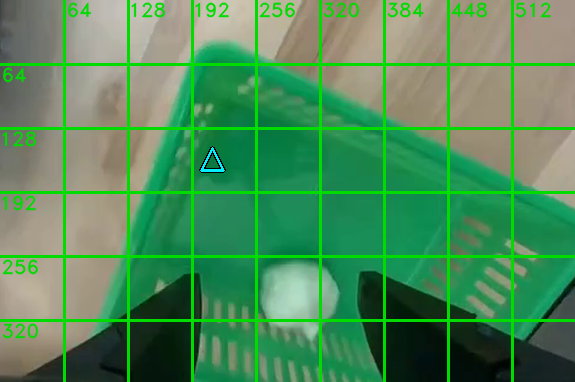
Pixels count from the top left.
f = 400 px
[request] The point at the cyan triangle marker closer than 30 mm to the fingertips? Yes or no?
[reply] No
